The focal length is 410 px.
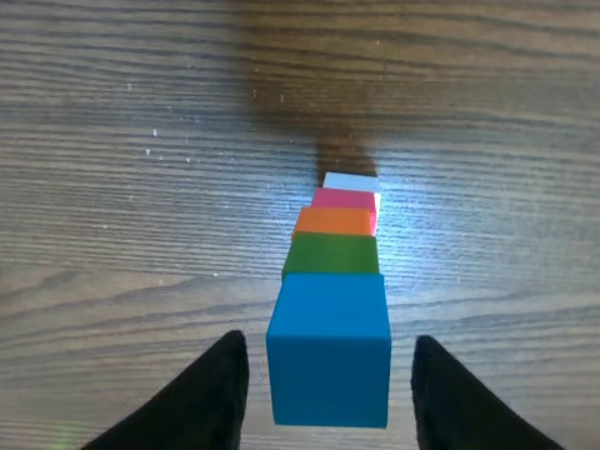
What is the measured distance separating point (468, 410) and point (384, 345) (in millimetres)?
22

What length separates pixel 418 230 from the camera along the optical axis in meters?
0.21

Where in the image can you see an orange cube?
(335, 221)

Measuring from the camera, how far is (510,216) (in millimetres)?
200

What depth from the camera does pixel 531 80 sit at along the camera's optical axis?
0.18 meters

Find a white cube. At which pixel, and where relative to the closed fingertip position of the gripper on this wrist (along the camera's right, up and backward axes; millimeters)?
(350, 184), offset (17, 51, -95)

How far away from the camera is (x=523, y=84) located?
0.581ft

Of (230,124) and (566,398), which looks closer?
(230,124)

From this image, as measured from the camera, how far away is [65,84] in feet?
0.67

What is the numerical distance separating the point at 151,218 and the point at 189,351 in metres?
0.09

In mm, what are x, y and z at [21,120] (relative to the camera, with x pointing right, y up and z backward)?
(-138, 52, -213)

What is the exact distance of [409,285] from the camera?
0.22 meters

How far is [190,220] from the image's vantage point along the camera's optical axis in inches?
8.75

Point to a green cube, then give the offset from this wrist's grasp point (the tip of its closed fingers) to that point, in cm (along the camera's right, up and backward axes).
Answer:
(330, 255), offset (0.2, 2.3, -1.8)

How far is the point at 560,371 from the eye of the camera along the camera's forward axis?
230 millimetres

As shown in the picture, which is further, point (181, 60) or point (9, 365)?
point (9, 365)

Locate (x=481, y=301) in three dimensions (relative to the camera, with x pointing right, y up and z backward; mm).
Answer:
(101, -43, -220)

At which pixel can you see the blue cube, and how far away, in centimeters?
(330, 363), 8.5 centimeters

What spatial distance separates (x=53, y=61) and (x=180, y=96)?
0.06 meters

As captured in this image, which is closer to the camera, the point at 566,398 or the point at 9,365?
the point at 566,398

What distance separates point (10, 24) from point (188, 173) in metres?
0.10
